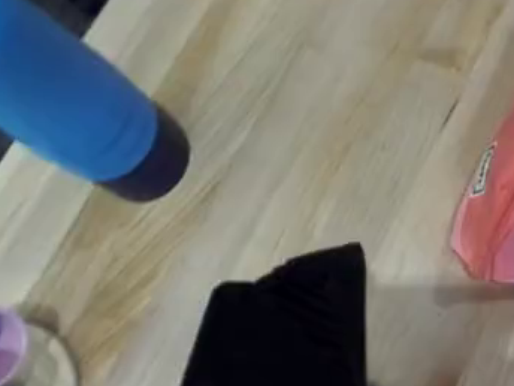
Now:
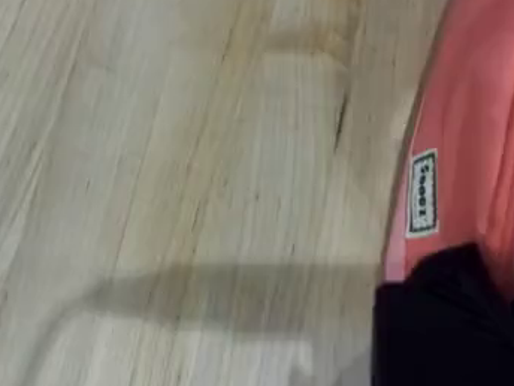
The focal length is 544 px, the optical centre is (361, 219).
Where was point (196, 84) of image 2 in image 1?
[367, 70]
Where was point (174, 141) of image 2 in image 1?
[344, 102]
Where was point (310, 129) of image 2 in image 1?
[428, 113]
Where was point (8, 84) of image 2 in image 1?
[262, 48]
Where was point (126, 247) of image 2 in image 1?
[300, 157]
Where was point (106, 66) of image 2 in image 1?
[318, 49]
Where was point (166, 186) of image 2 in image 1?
[332, 127]
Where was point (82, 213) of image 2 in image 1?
[282, 131]
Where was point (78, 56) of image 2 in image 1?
[304, 39]
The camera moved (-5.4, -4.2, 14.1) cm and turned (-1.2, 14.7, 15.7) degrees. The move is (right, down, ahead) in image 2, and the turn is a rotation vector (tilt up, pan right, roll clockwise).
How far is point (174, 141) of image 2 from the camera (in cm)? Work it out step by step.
In image 1: (344, 102)
Lens distortion: small
With the camera's turn undone = (344, 102) rotated by (1.2, -14.7, -15.7) degrees = (166, 113)
Shift in y = 113 - 141 = -28 px
Pixels from centre = 113 - 219 = -106 px
Depth = (focal length * move down - pixels from centre * move ahead) / shift = (544 * (-4.2) - (-106) * 14.1) / (-28) = (-2284.8 - (-1494.6)) / (-28) = -790.2 / (-28) = 28.2 cm
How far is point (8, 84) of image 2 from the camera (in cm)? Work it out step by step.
In image 1: (262, 48)
Lens distortion: small
With the camera's turn undone = (262, 48) rotated by (1.2, -14.7, -15.7) degrees = (57, 75)
Shift in x = 57 - 8 = 49 px
Pixels from centre = 57 - 361 = -304 px
Depth = (focal length * move right - pixels from centre * move ahead) / shift = (544 * (-5.4) - (-304) * 14.1) / 49 = (-2937.6 - (-4286.4)) / 49 = 1348.8 / 49 = 27.5 cm
